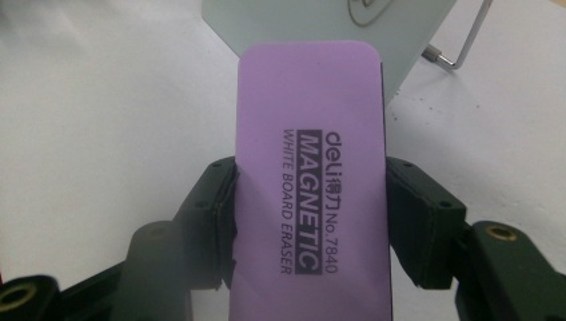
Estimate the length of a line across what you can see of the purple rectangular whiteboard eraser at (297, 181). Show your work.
Real size ≈ 4.2 cm
Endpoints: (238, 181), (385, 181)
Size in the image = 385 - 238 = 147 px
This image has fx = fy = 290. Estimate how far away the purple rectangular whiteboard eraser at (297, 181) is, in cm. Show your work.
Depth = focal length · real size / size in the image = 290 · 4.2 / 147 = 8.3 cm
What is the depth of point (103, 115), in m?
0.220
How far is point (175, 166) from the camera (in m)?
0.195
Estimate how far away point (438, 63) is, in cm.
24.5
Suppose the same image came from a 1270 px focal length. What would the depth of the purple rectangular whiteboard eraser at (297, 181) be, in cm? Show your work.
Depth = focal length · real size / size in the image = 1270 · 4.2 / 147 = 36.3 cm
